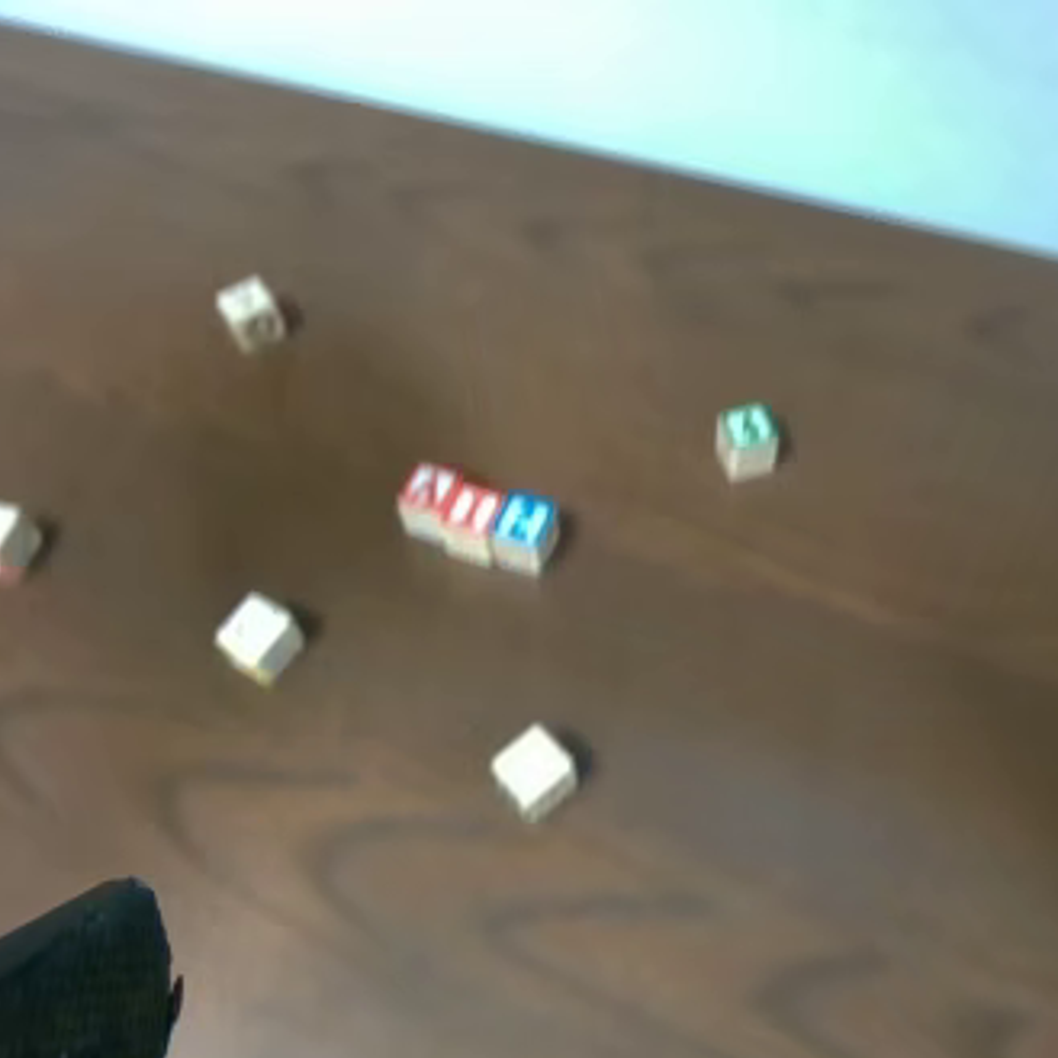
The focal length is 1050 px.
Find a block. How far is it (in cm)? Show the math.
Position in the image: (258, 638)
Opposite edges: (236, 667), (285, 608)
Apparent span = √((285 − 236)² + (667 − 608)²) = 77 px
Actual span ≈ 4.0 cm
Distance = focal length × actual span ÷ apparent span = 1050 × 4.0 ÷ 77 = 54.5 cm
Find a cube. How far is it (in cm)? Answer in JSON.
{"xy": [1, 535], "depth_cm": 59.4}
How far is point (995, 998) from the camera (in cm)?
49.1
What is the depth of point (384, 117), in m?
0.850
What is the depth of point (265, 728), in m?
0.565
